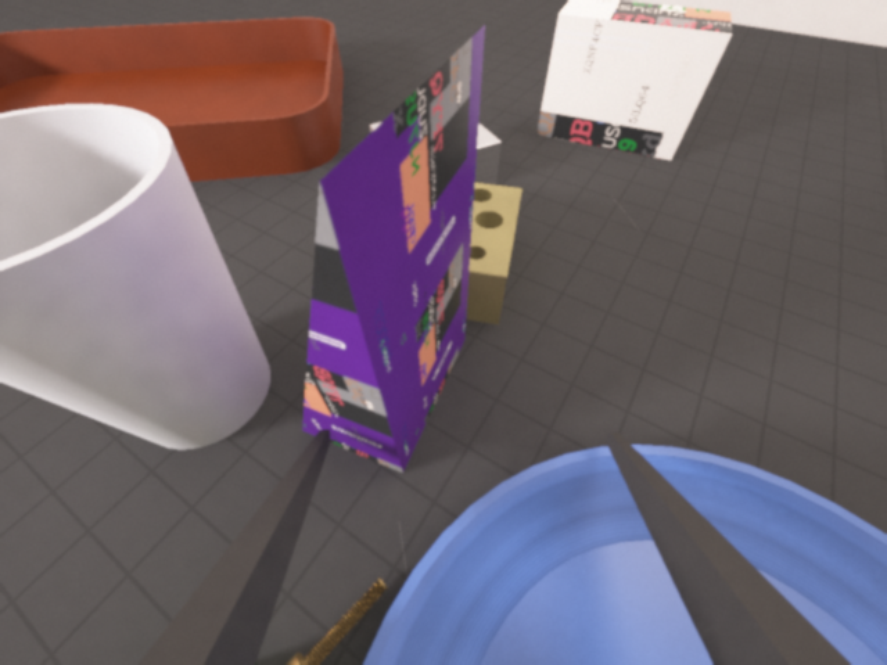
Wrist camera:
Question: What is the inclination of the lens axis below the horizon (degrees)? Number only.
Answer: 53

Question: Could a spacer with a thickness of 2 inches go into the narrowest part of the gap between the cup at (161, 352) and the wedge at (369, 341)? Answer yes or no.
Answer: No.

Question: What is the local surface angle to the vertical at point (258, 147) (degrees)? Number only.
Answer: 0

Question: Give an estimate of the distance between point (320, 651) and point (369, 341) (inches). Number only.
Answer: 4

